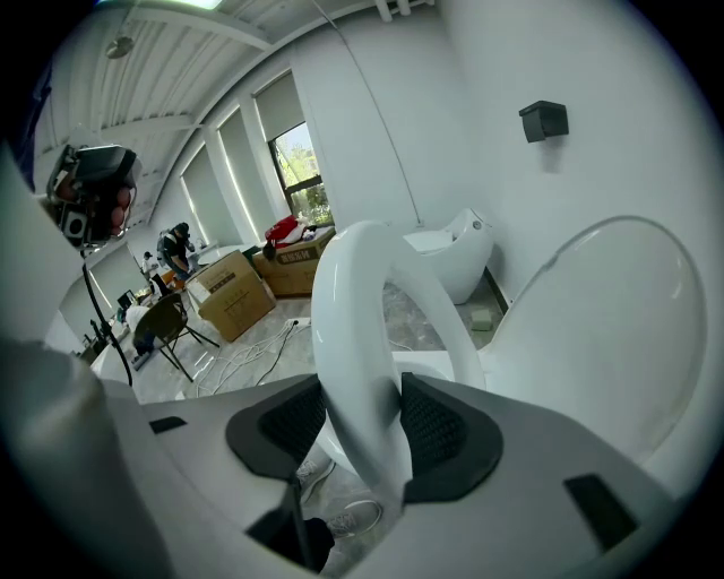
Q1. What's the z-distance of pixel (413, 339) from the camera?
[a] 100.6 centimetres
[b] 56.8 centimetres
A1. a

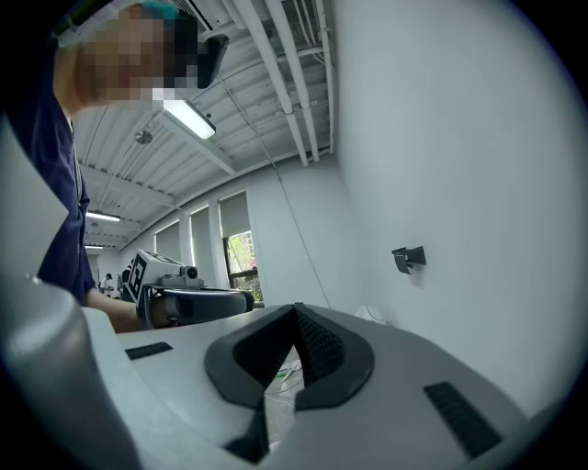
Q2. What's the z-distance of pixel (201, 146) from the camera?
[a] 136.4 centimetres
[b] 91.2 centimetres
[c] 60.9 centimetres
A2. a

